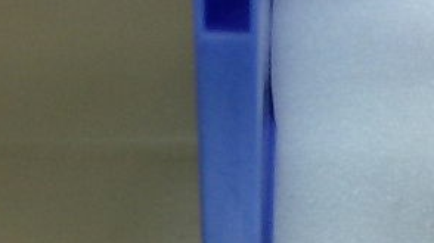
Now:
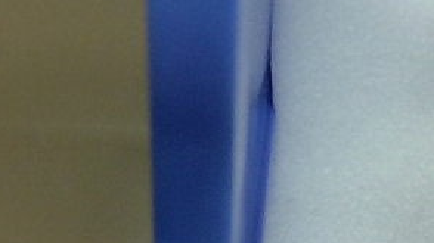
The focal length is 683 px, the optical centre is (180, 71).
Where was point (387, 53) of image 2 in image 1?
[366, 74]
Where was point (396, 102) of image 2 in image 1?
[375, 113]
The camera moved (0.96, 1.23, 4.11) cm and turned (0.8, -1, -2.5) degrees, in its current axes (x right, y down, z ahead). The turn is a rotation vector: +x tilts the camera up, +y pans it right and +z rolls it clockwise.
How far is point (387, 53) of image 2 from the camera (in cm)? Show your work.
Match in image 1: (366, 74)
Lens distortion: small
Corrected for the turn = (366, 74) rotated by (-0.8, 1, 2.5) degrees = (378, 92)
Disparity in y = 92 - 53 = 39 px
Pixels from centre = 92 - 71 = 21 px
Depth = (focal length · move down - pixels from centre · move ahead) / disparity = (683 · 1.23 - 21 · 4.11) / 39 = (840.09 - 86.31) / 39 = 753.78 / 39 = 19.3 cm
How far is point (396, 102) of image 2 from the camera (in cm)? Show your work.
Match in image 1: (375, 113)
Lens distortion: small
Corrected for the turn = (375, 113) rotated by (-0.8, 1, 2.5) degrees = (386, 132)
Disparity in y = 132 - 102 = 30 px
Pixels from centre = 132 - 71 = 61 px
Depth = (focal length · move down - pixels from centre · move ahead) / disparity = (683 · 1.23 - 61 · 4.11) / 30 = (840.09 - 250.71) / 30 = 589.38 / 30 = 19.6 cm
